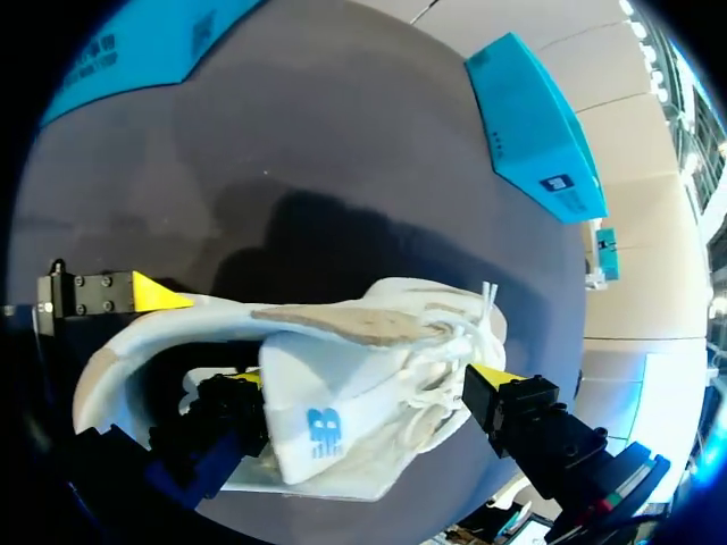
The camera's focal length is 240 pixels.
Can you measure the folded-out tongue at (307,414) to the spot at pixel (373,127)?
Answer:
23.6 centimetres
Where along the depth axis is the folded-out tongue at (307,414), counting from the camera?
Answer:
6.6 centimetres
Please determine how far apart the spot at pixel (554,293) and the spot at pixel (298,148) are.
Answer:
52.3 centimetres
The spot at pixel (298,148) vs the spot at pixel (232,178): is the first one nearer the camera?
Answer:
no
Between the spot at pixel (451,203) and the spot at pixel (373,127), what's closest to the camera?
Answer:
the spot at pixel (373,127)
